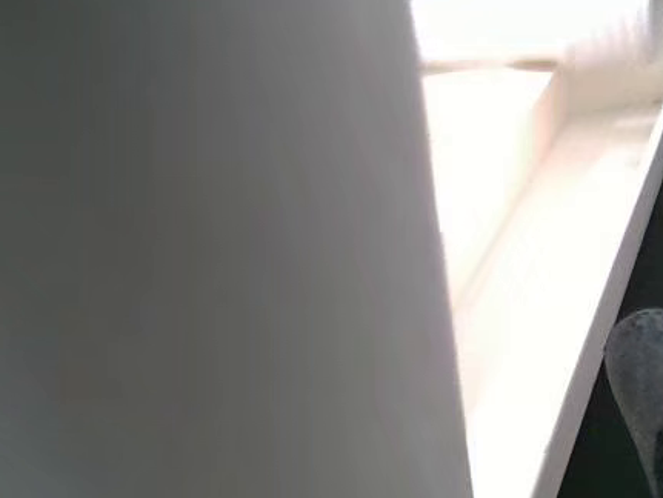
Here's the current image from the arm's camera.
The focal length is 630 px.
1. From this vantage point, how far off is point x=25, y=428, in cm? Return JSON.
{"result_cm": 7.2}
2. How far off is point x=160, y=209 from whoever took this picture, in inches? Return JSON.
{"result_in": 2.5}
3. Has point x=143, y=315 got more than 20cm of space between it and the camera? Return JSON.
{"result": false}
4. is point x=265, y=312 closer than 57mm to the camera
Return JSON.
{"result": false}
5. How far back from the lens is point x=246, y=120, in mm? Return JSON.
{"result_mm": 66}
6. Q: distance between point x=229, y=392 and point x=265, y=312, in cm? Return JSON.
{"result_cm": 1.1}
